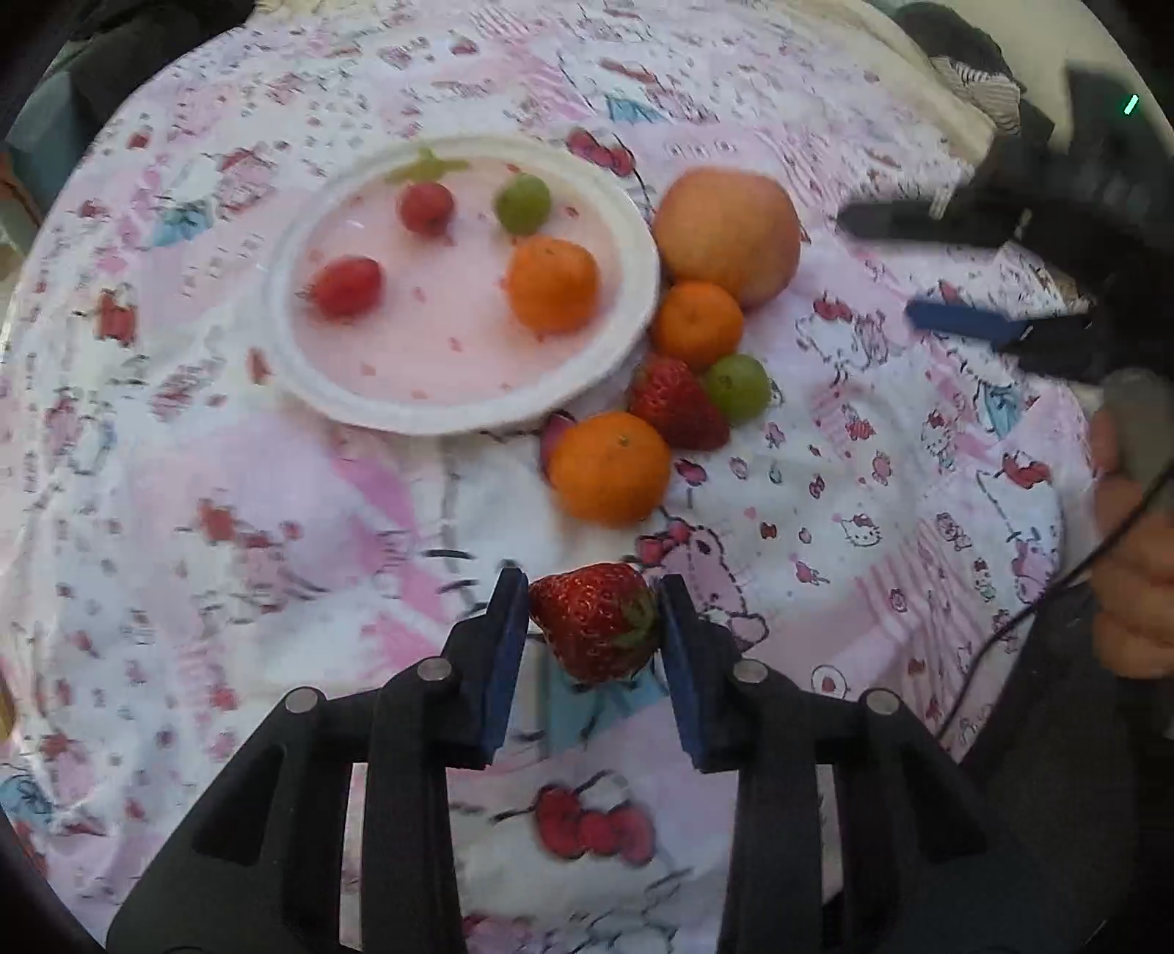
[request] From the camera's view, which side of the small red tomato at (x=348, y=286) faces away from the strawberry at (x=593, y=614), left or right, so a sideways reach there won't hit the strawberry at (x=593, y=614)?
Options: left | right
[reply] left
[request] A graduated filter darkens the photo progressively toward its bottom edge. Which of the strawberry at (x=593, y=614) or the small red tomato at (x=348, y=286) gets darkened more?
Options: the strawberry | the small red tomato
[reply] the strawberry
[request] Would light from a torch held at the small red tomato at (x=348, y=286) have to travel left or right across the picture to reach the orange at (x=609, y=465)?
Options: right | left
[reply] right
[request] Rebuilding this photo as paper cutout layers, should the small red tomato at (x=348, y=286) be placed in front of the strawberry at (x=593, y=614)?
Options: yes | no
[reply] no
